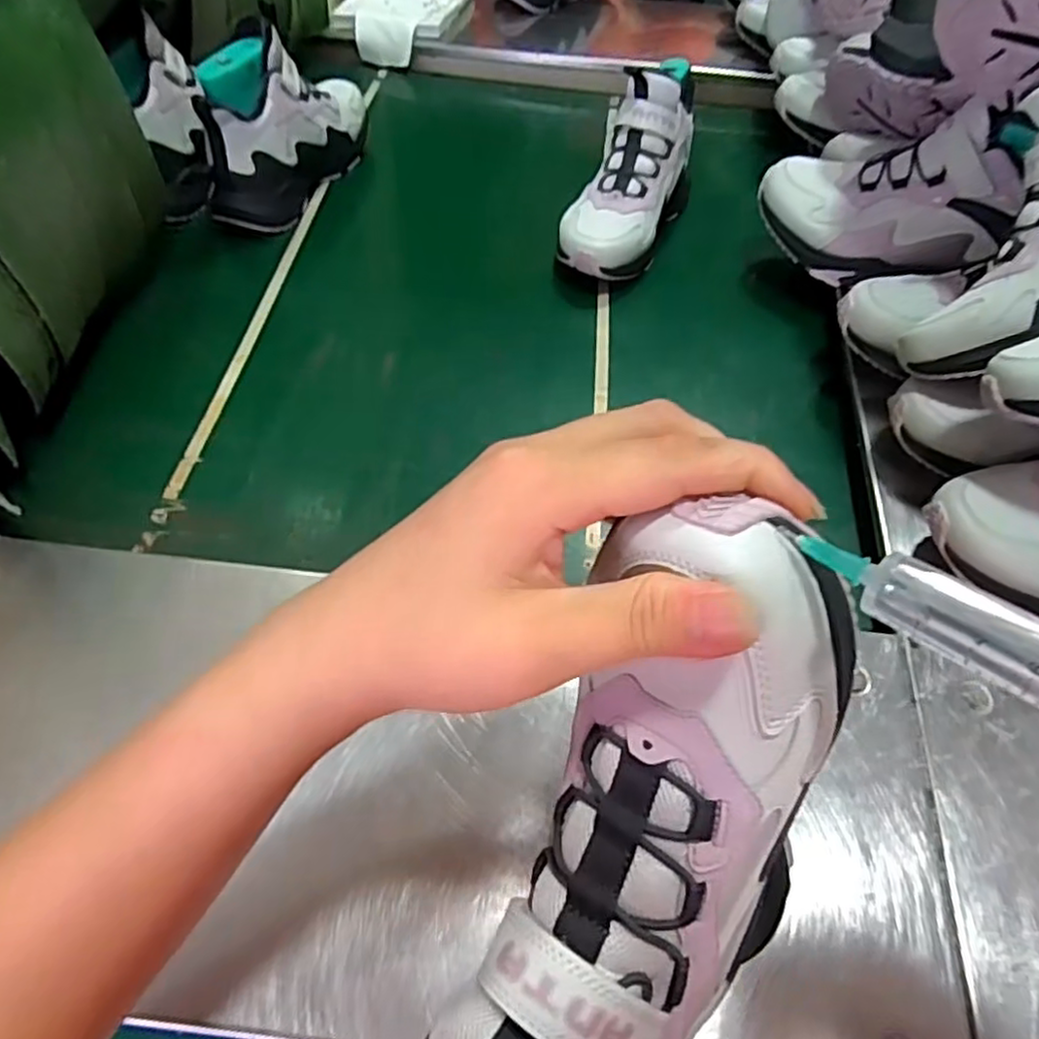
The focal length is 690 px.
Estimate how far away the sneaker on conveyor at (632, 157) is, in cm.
67.1
